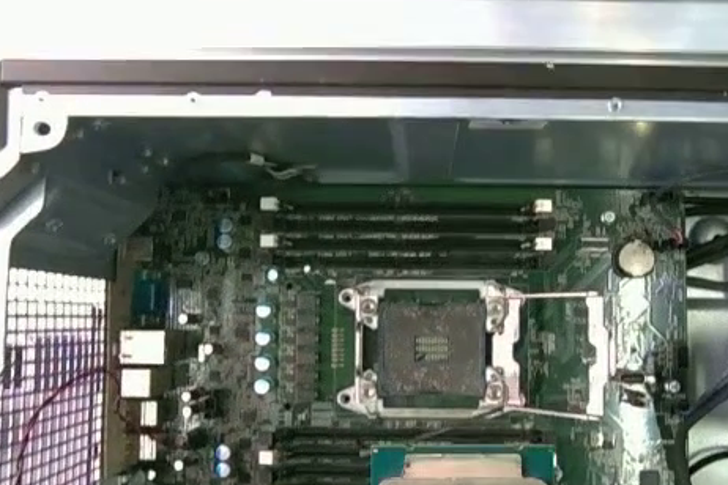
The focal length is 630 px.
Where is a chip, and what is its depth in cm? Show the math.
Position in the image: (434, 345)
Edge pixels: (378, 349), (486, 349)
Apparent size = 486 - 378 = 108 px
True size ~ 5.9 cm
Depth = focal length * true size / apparent size = 630 * 5.9 / 108 = 34.4 cm
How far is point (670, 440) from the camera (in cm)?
34.6
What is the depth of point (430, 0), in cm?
38.2
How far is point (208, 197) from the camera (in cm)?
35.0
